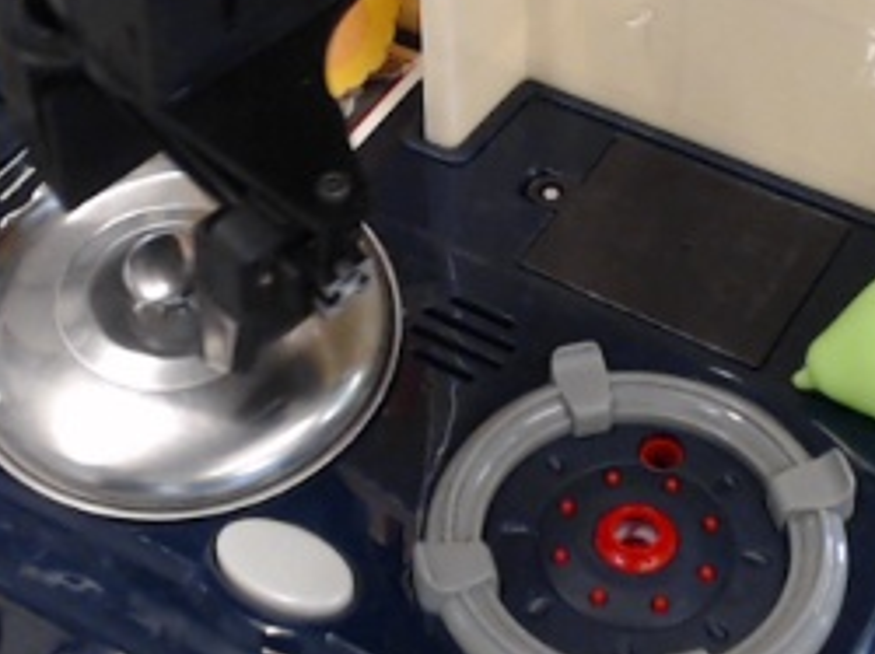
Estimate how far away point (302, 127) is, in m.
0.359
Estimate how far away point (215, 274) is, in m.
0.373
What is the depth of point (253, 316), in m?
0.376
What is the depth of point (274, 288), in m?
0.374
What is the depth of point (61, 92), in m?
0.403
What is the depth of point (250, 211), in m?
0.365
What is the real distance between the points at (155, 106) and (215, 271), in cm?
3.2
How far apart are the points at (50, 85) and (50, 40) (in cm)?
1.2
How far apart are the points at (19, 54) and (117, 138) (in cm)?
4.3
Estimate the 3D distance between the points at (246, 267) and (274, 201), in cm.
1.2
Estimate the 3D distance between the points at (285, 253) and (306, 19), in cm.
4.1
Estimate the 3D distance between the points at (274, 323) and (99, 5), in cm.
7.9
